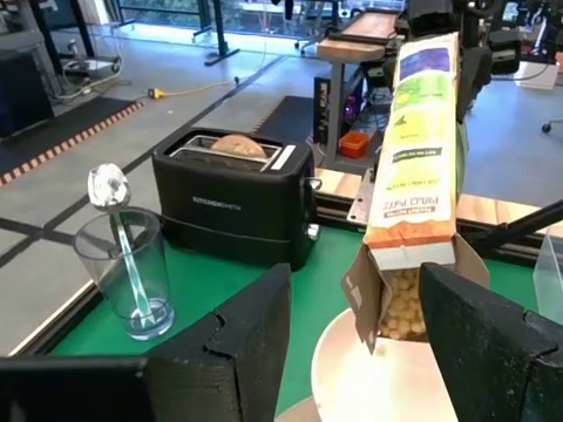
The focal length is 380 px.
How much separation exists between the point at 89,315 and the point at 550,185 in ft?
9.059

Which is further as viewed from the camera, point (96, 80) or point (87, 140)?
point (96, 80)

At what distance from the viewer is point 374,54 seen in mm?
1727

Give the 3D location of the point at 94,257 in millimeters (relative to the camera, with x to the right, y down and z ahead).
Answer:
(-187, 47, 403)

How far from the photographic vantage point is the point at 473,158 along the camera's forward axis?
267.7 cm

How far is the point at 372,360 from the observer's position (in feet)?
1.321

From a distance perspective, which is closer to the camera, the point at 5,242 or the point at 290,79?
the point at 5,242

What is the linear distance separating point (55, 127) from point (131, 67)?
1588 millimetres

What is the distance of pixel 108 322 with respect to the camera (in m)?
0.514

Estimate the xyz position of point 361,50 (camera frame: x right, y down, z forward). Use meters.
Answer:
(0.372, -0.737, 1.721)

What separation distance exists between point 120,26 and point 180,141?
582.0 cm

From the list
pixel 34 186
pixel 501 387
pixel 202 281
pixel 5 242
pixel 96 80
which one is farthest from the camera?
pixel 96 80

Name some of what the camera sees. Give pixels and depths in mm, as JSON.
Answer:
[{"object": "bagel", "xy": [239, 145], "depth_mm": 563}, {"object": "metal spoon", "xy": [110, 191], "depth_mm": 459}]

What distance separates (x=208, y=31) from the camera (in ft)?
17.011

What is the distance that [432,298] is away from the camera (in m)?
0.092

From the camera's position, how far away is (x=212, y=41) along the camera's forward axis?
5.082 meters

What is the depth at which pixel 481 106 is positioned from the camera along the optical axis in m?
3.516

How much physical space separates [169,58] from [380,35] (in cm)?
343.4
